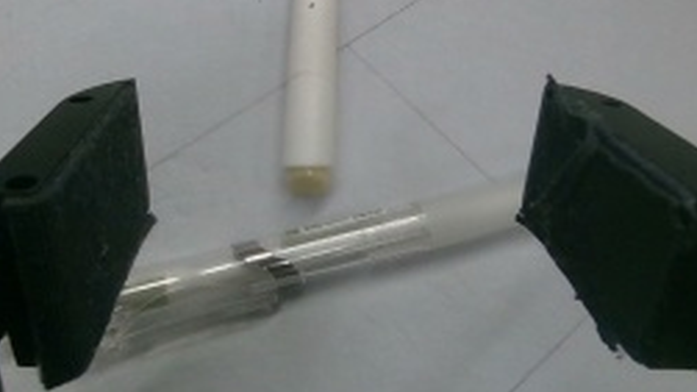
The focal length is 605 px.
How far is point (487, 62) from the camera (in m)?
0.17
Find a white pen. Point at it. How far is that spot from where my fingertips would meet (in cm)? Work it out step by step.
Where the fingertips would meet: pixel (323, 155), depth ≈ 10.8 cm
White pen: pixel (312, 15), depth ≈ 17.2 cm
Ahead = object depth - fingertip depth = 17.2 - 10.8 = 6.4 cm
Right of the fingertips ≈ 0.0 cm
Down from the fingertips ≈ -4.3 cm
Total distance = sqrt(ahead^2 + right^2 + down^2) = sqrt(6.4^2 + 0.0^2 + (-4.3)^2) = 7.7 cm
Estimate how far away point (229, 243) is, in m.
0.14
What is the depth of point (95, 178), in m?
0.09
